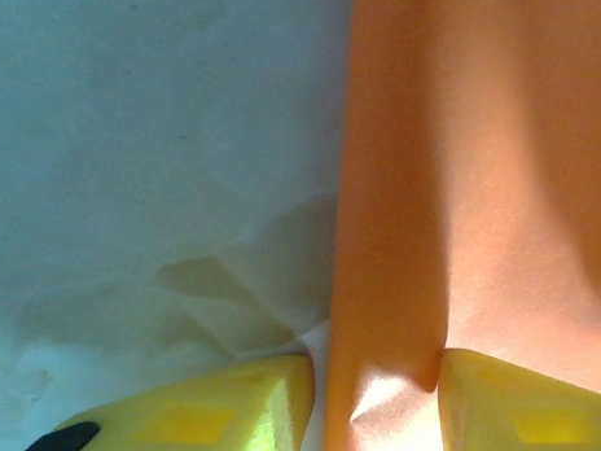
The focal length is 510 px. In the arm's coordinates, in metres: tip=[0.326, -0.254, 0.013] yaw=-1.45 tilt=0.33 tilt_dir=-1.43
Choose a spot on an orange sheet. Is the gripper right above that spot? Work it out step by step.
Orange sheet: at (567, 126)
Spot straight below the gripper: (368, 371)
Gap right in the image ≈ 0.034 m
Gap up in the image ≈ 0.045 m
Image right, in the arm's axes = (cos(yaw), sin(yaw)) = (cos(-1.45), sin(-1.45)) = (0.121, -0.993)
Image up, in the arm's axes = (-sin(yaw), cos(yaw)) = (0.993, 0.121)
Move = gap right * image right + gap up * image up = 0.034 * (0.121, -0.993) + 0.045 * (0.993, 0.121) = (0.049, -0.028) m
Target = tip + move = (0.326, -0.254) + (0.049, -0.028) = (0.375, -0.282) m
Length of the move = sqrt(0.049^2 + (-0.028)^2) = 0.056 m
Lined up (within 0.02 m)? 0.056 >= 0.02, so no
